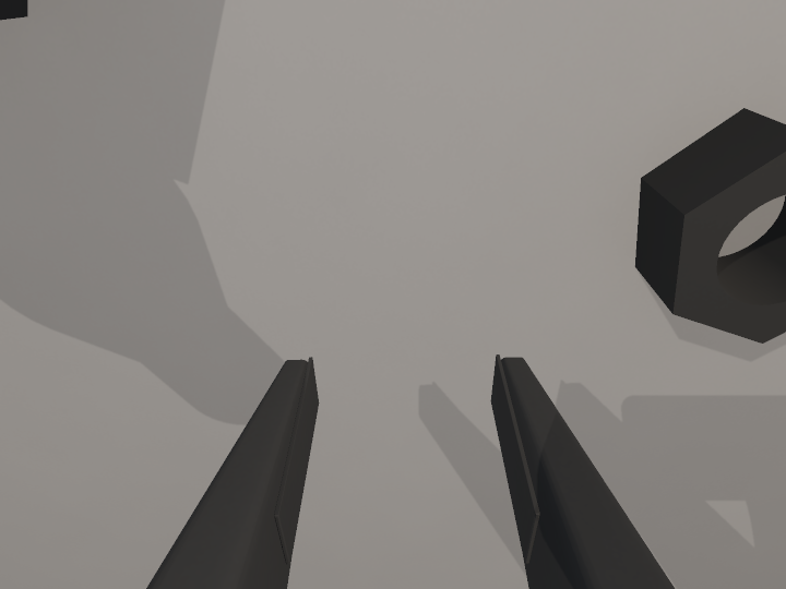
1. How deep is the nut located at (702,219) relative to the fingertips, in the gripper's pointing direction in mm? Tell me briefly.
The nut located at (702,219): 13 millimetres.
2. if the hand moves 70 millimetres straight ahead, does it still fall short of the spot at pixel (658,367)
nope
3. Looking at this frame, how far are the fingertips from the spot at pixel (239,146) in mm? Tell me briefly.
approx 60 millimetres
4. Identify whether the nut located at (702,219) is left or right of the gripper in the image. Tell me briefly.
Right, I think.
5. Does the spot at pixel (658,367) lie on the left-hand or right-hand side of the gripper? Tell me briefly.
Going by the photo, right.
